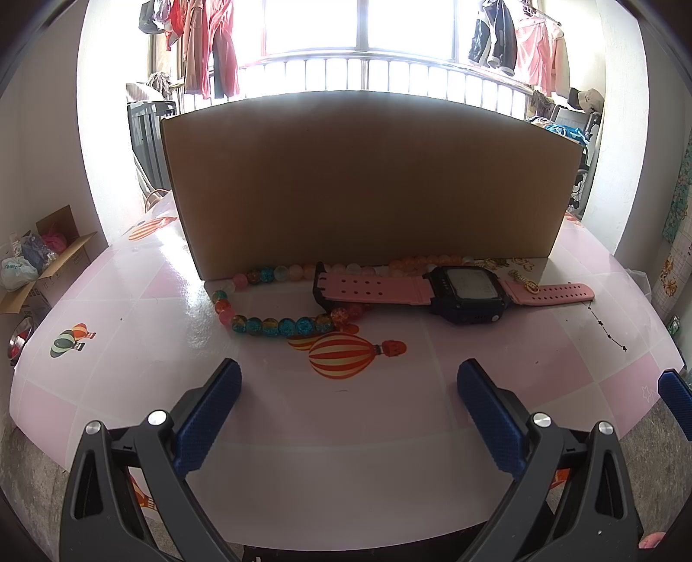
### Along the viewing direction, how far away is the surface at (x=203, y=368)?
I'd say 0.088m.

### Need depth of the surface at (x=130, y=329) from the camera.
The surface at (x=130, y=329) sits about 0.099m away.

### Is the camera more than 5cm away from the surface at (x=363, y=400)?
yes

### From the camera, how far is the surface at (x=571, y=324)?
0.101m from the camera.

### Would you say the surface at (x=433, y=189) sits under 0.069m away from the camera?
no

